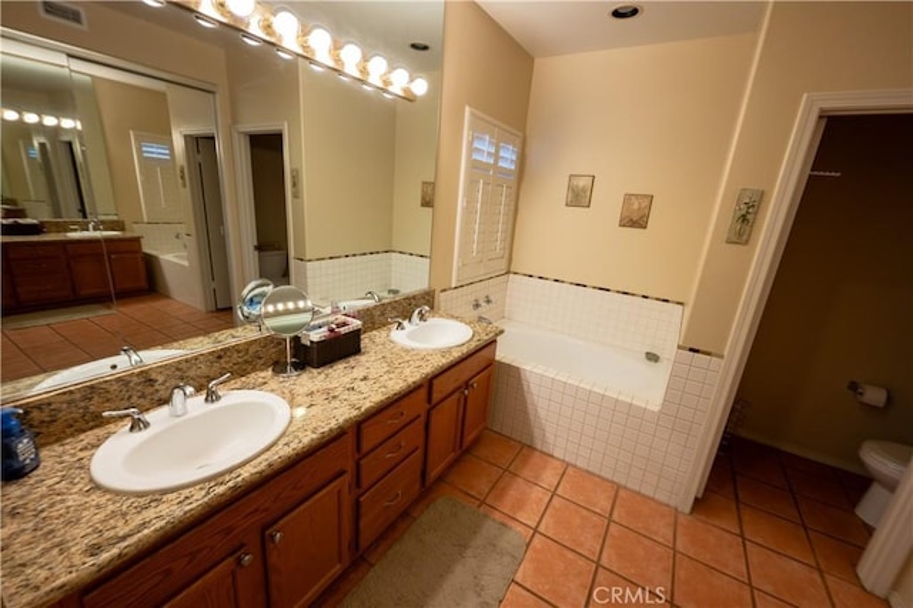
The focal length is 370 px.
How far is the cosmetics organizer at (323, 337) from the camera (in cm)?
153.0
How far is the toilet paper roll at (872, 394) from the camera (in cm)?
218.4
